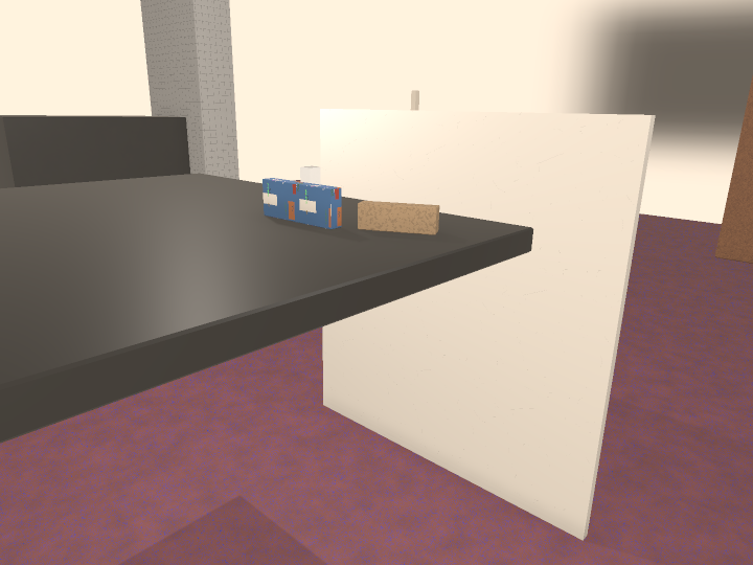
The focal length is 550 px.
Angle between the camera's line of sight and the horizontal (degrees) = 17
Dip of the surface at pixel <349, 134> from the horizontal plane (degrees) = 90
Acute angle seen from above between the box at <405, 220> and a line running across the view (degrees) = 15
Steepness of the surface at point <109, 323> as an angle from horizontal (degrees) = 0
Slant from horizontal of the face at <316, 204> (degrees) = 90
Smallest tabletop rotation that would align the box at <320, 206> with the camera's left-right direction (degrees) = 41
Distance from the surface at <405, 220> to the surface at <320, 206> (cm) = 10
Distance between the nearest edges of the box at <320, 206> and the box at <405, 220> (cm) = 2
